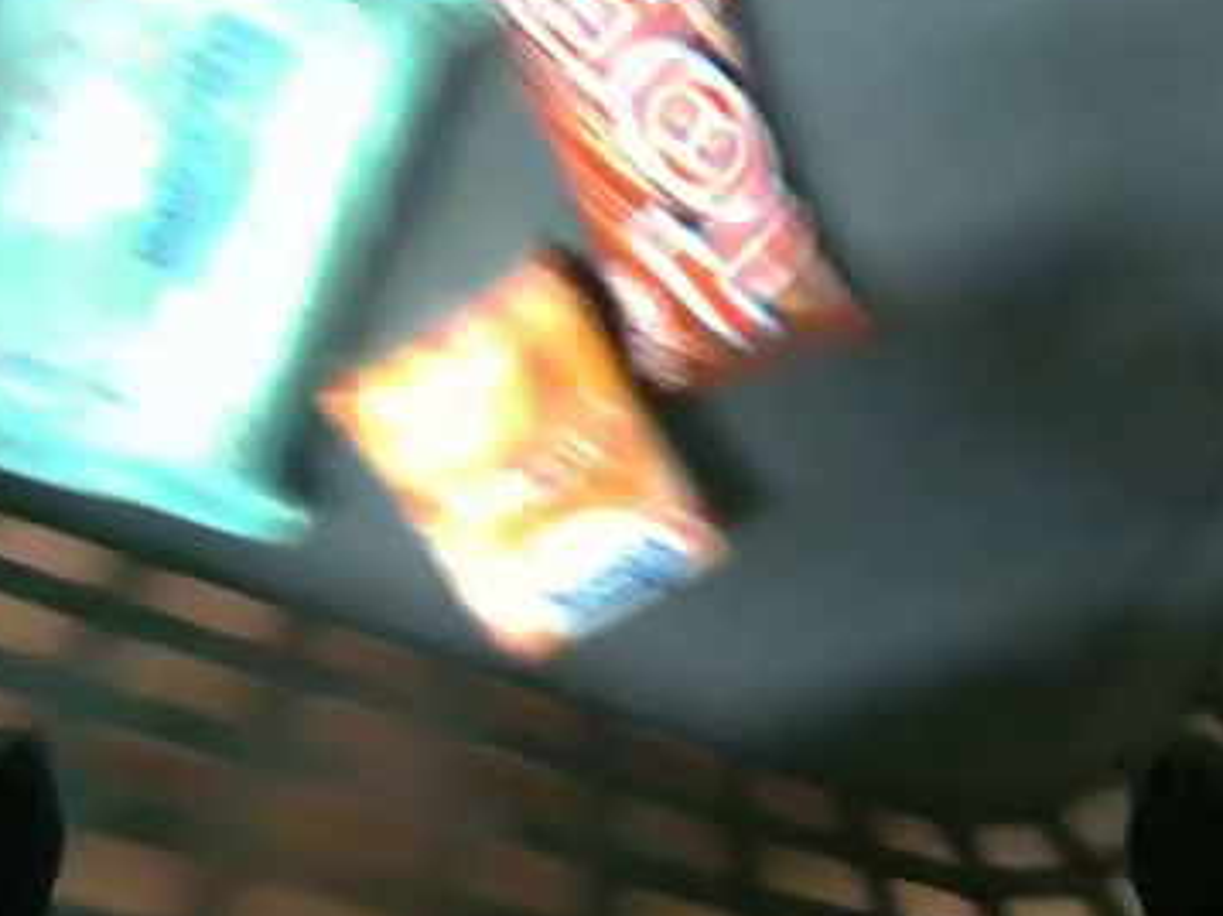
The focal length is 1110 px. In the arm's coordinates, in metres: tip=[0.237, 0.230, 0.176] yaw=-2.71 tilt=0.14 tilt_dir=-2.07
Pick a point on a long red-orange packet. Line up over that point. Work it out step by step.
Long red-orange packet: at (630, 63)
Going straight down, the gripper lands at: (502, 315)
Offset right in the picture ~ 0.026 m
Offset up in the picture ~ 0.049 m
Picture right, in the arm's axes = (cos(yaw), sin(yaw)) = (cos(-2.71), sin(-2.71)) = (-0.908, -0.418)
Picture up, in the arm's axes = (-sin(yaw), cos(yaw)) = (0.418, -0.908)
Move = offset right * picture right + offset up * picture up = 0.026 * (-0.908, -0.418) + 0.049 * (0.418, -0.908) = (-0.003, -0.055) m
Target = tip + move = (0.237, 0.230) + (-0.003, -0.055) = (0.234, 0.175) m
Length of the move = sqrt((-0.003)**2 + (-0.055)**2) = 0.055 m
Lined up to begin with (within 0.02 m)? 0.055 >= 0.02, so no
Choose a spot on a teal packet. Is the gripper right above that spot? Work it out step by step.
Teal packet: at (134, 162)
Going straight down, the gripper lands at: (502, 315)
Offset right in the picture ~ -0.069 m
Offset up in the picture ~ 0.031 m
Picture right, in the arm's axes = (cos(yaw), sin(yaw)) = (cos(-2.71), sin(-2.71)) = (-0.908, -0.418)
Picture up, in the arm's axes = (-sin(yaw), cos(yaw)) = (0.418, -0.908)
Move = offset right * picture right + offset up * picture up = -0.069 * (-0.908, -0.418) + 0.031 * (0.418, -0.908) = (0.076, 0.001) m
Target = tip + move = (0.237, 0.230) + (0.076, 0.001) = (0.313, 0.231) m
Length of the move = sqrt(0.076**2 + 0.001**2) = 0.076 m
Lined up (within 0.02 m)? 0.076 >= 0.02, so no
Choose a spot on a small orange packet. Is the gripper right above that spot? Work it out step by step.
Small orange packet: at (520, 452)
Going straight down, the gripper lands at: (502, 315)
Offset right in the picture ~ 0.003 m
Offset up in the picture ~ -0.027 m
Picture right, in the arm's axes = (cos(yaw), sin(yaw)) = (cos(-2.71), sin(-2.71)) = (-0.908, -0.418)
Picture up, in the arm's axes = (-sin(yaw), cos(yaw)) = (0.418, -0.908)
Move = offset right * picture right + offset up * picture up = 0.003 * (-0.908, -0.418) + (-0.027) * (0.418, -0.908) = (-0.014, 0.023) m
Target = tip + move = (0.237, 0.230) + (-0.014, 0.023) = (0.223, 0.253) m
Length of the move = sqrt((-0.014)**2 + 0.023**2) = 0.027 m
Lined up (within 0.02 m)? 0.027 >= 0.02, so no
